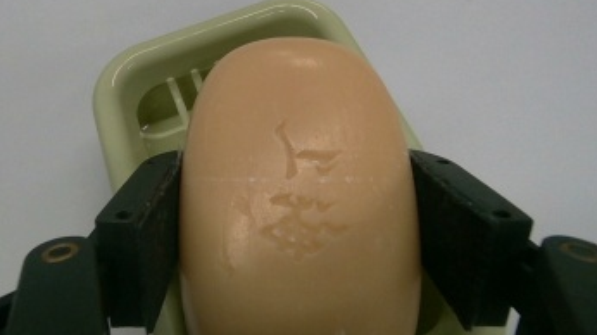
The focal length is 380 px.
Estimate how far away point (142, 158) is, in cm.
11.3
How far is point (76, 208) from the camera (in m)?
0.13
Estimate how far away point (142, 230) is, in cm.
6.6
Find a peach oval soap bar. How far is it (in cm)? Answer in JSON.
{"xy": [299, 251], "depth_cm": 7.0}
